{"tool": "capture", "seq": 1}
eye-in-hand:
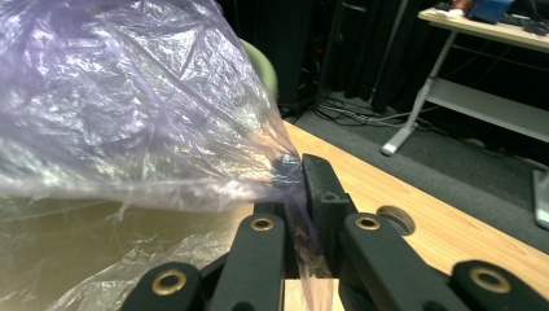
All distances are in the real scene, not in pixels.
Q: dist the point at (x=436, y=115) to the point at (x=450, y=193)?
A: 2.2 ft
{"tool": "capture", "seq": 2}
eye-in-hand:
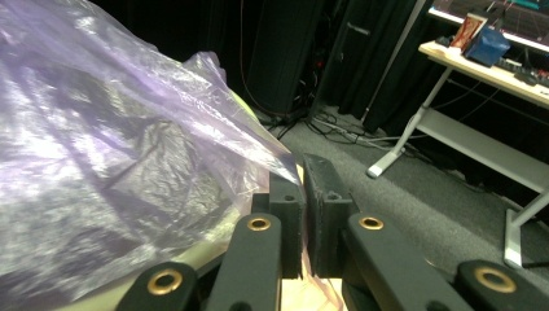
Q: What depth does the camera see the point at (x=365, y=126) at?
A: 6.7 ft
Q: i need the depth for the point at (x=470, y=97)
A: 5.3 ft
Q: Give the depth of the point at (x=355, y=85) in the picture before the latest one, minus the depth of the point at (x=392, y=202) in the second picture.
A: 2.0 ft
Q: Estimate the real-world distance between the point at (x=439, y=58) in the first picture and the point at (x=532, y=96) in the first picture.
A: 1.8 ft
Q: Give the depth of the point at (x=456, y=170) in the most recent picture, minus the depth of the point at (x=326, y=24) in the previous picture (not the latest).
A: 1.2 ft
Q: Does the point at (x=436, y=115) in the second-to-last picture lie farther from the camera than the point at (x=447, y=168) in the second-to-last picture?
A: yep
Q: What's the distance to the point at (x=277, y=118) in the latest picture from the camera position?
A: 5.8 ft
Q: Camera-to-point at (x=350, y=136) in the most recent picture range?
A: 6.3 ft
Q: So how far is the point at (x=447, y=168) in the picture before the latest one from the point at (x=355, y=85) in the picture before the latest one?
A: 2.9 ft
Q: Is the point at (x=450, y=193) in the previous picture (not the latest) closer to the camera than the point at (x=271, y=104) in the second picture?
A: yep
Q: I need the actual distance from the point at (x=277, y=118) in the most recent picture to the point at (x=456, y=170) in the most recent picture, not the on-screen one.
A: 4.1 ft
